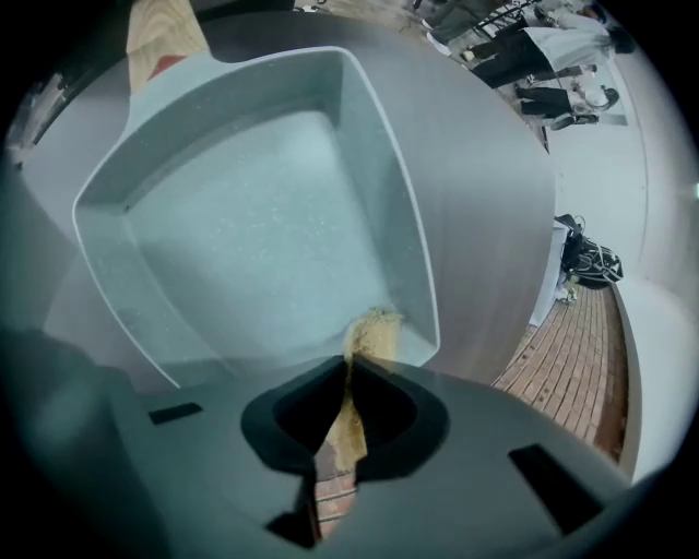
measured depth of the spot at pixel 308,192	9.2 centimeters
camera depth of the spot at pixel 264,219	8.8 centimeters
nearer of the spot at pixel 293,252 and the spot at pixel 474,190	the spot at pixel 293,252
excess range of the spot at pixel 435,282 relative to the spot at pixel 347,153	5.9 centimeters
